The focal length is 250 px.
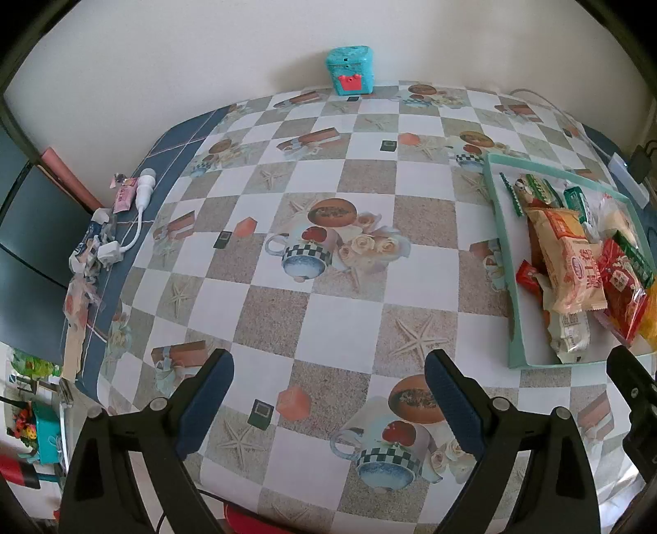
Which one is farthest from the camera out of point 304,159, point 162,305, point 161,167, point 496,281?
point 161,167

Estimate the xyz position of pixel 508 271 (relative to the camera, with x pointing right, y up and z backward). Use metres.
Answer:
(0.160, 0.010, -0.182)

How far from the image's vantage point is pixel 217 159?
37.4 cm

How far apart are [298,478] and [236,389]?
0.325ft

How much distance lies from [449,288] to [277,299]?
15.9cm

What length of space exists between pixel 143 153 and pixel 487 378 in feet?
3.576

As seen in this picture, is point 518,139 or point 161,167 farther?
point 161,167

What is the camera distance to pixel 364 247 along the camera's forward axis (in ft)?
0.784

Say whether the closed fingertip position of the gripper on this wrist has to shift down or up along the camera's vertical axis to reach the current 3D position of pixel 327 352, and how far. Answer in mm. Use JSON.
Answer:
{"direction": "down", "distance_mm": 24}

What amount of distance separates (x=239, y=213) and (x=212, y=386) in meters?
0.259

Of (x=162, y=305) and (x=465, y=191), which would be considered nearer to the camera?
(x=465, y=191)

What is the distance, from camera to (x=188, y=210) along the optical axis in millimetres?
333

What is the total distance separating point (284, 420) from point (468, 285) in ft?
0.652

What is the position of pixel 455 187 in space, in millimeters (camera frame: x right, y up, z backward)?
(144, 107, -245)

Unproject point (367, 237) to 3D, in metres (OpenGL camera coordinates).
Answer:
(0.039, 0.045, -0.244)

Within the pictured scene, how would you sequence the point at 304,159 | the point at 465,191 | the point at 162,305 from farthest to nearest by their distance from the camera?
1. the point at 304,159
2. the point at 162,305
3. the point at 465,191

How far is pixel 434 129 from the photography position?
29.3 cm

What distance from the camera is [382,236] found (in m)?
0.240

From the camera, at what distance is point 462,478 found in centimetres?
13.4

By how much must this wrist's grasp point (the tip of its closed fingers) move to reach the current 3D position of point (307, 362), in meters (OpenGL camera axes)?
(-0.017, -0.033, -0.076)

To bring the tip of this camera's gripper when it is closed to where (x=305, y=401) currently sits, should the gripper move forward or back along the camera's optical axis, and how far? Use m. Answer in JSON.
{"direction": "forward", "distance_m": 0.062}

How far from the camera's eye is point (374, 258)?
0.232 meters

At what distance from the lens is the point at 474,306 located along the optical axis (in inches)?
7.59

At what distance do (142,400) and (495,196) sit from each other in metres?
0.461

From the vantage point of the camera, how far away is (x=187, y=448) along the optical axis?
0.193 ft

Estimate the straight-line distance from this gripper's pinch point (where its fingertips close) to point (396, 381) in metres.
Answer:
0.088

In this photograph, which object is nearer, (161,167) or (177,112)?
(161,167)
